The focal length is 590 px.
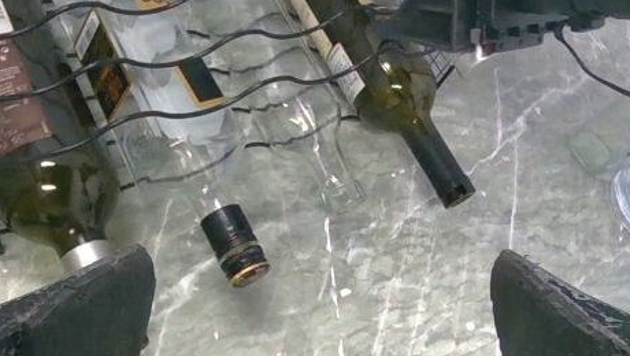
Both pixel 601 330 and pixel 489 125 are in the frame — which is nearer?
pixel 601 330

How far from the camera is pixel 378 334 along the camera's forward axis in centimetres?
45.6

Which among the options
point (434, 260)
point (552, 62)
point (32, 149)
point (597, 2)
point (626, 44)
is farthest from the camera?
point (626, 44)

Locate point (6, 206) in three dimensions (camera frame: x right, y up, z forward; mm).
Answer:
(-181, -17, 355)

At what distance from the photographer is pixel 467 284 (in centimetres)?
50.1

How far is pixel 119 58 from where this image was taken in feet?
1.30

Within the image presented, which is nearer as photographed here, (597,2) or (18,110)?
(597,2)

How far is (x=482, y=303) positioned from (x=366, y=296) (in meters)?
0.11

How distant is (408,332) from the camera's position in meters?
0.47

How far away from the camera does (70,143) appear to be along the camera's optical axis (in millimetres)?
370

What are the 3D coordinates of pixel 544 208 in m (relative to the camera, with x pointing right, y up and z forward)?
(0.226, -0.030, 0.568)

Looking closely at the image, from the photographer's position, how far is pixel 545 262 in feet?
1.77

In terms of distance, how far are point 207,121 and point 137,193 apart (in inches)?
3.53

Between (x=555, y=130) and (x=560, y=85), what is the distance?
7.0cm

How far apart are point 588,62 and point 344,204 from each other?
0.40 m

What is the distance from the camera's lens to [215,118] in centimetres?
40.8

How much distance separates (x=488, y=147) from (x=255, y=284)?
0.28 m

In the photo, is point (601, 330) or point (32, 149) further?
point (32, 149)

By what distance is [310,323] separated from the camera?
0.44 meters

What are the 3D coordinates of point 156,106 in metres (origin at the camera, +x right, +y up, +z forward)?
(-0.102, 0.046, 0.389)

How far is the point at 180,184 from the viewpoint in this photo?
15.78 inches

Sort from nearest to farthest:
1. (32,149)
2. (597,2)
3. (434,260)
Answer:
(597,2)
(32,149)
(434,260)

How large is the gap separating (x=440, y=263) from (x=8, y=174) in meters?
0.33
